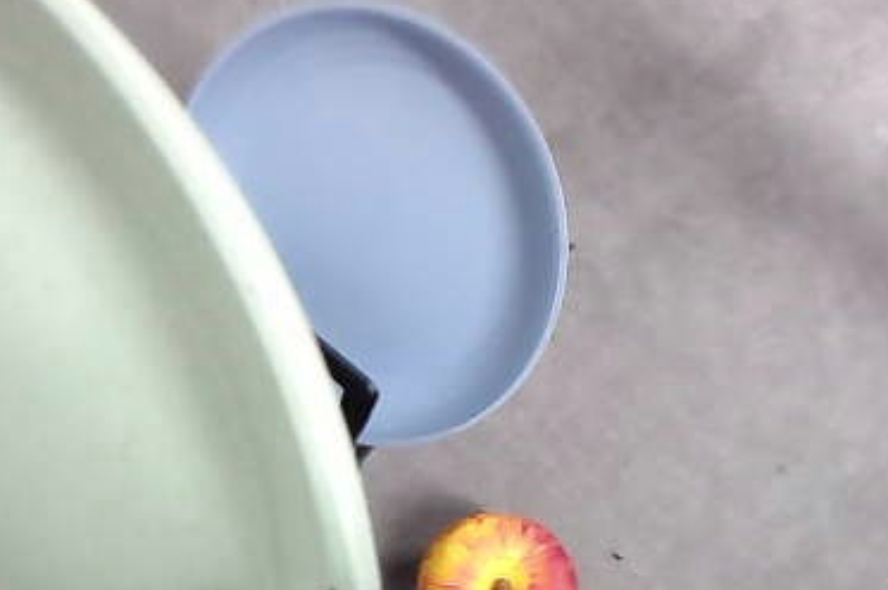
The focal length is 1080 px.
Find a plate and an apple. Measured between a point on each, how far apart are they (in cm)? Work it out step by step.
Plate: pixel (391, 165), depth ~ 48.0 cm
Apple: pixel (498, 572), depth ~ 47.2 cm
Gap across the image ~ 18.6 cm
Depth gap = 48.0 - 47.2 = 0.8 cm
Total distance = sqrt(gap across the image**2 + depth gap**2) = sqrt(18.6**2 + 0.8**2) = 18.6 cm
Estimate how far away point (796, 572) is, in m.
0.563
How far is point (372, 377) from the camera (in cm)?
51.0
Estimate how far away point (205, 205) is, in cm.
12.0
